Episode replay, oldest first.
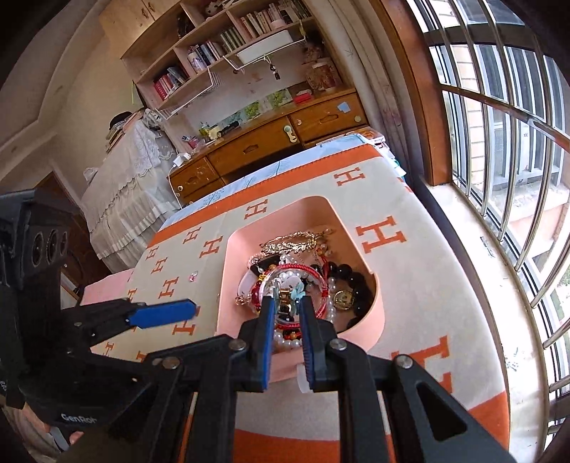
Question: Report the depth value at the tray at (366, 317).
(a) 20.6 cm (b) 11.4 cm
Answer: b

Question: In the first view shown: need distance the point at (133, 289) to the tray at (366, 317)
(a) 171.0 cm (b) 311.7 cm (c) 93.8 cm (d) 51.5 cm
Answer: d

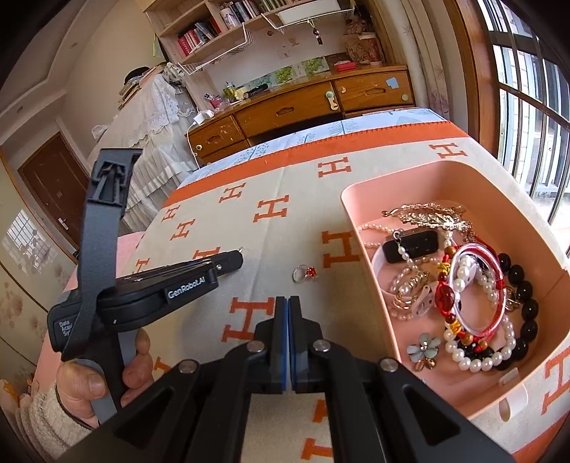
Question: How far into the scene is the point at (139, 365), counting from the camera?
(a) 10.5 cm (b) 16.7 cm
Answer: a

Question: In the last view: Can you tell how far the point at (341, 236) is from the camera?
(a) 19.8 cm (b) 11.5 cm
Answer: a

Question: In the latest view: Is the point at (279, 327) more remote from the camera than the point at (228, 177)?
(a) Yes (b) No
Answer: b

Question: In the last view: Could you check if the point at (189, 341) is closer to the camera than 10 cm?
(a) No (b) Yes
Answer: a

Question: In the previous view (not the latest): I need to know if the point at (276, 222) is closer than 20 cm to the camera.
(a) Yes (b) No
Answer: b

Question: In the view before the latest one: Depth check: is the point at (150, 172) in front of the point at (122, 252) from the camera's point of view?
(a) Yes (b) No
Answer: a

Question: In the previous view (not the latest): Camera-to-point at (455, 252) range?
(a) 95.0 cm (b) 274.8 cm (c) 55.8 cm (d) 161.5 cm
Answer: c

